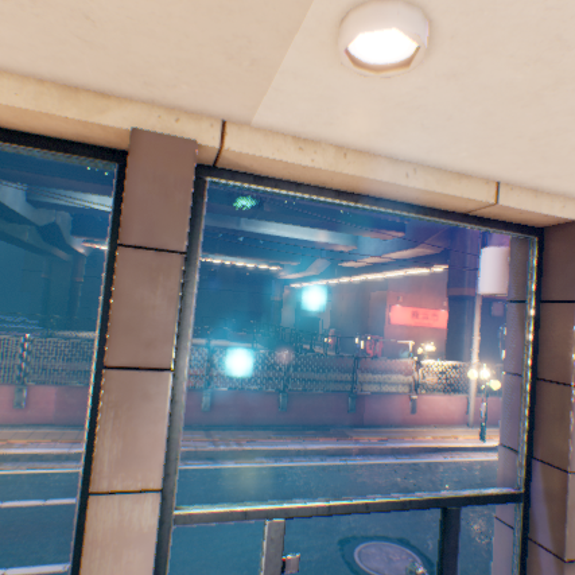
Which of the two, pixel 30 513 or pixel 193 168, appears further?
pixel 30 513

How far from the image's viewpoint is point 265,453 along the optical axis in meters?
10.9

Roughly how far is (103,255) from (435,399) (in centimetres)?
4692

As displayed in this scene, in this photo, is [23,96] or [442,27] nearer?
[442,27]

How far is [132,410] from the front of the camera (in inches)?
80.4

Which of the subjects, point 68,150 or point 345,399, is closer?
point 68,150

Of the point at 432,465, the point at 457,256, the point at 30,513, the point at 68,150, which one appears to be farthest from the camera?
the point at 457,256

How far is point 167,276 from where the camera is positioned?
2.11 meters

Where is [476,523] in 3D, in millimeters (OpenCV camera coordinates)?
(3583, 4462, 8009)

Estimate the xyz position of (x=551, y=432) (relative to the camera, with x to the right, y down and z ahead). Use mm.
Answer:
(1839, 1010, 2917)

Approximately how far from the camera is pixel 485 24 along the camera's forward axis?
1.34 metres

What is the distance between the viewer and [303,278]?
133ft

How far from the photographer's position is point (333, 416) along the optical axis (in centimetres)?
1369

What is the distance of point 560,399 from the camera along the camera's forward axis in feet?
9.42

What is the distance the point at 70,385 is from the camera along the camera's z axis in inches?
463

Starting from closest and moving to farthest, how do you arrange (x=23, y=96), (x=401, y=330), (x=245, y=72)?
1. (x=245, y=72)
2. (x=23, y=96)
3. (x=401, y=330)

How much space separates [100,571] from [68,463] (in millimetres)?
8802

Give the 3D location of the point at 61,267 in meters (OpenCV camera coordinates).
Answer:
(-20.83, -1.88, 40.80)

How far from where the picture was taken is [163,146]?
212 centimetres

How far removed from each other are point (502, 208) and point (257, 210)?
16.8 m

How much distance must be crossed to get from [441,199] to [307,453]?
9783 mm

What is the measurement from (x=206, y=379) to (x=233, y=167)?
10.7 meters

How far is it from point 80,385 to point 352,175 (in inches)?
456
